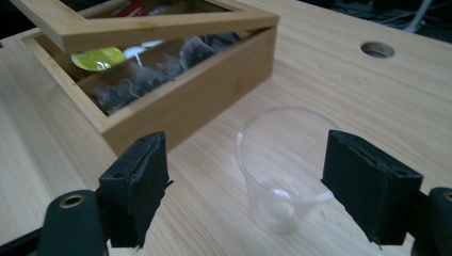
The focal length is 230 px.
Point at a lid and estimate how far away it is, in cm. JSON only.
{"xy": [83, 30], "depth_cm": 15.5}
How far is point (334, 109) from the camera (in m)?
0.288
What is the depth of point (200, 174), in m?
0.237
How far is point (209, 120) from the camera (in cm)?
28.2
